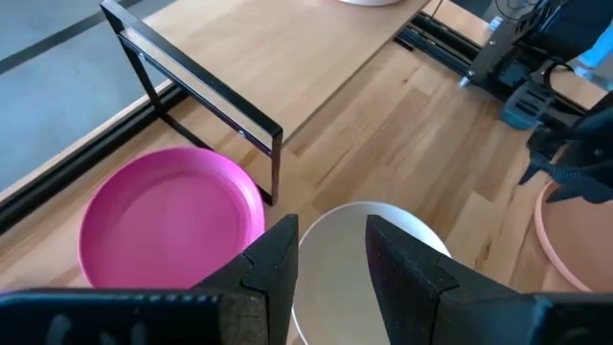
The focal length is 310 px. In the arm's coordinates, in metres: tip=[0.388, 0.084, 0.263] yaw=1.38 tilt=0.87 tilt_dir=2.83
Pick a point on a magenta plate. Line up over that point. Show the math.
Magenta plate: at (173, 219)
Going straight down, the gripper lands at: (284, 312)
Offset right in the picture ≈ -0.136 m
Offset up in the picture ≈ 0.097 m
Picture right, in the arm's axes = (cos(yaw), sin(yaw)) = (cos(1.38), sin(1.38)) = (0.190, 0.982)
Picture up, in the arm's axes = (-sin(yaw), cos(yaw)) = (-0.982, 0.190)
Move = offset right × picture right + offset up × picture up = -0.136 × (0.190, 0.982) + 0.097 × (-0.982, 0.190) = (-0.121, -0.115) m
New position = tip + move = (0.388, 0.084) + (-0.121, -0.115) = (0.267, -0.031) m
Distance to move = √((-0.121)² + (-0.115)²) = 0.167 m
Lined up already (within 0.02 m)? 0.167 ≥ 0.02, so no
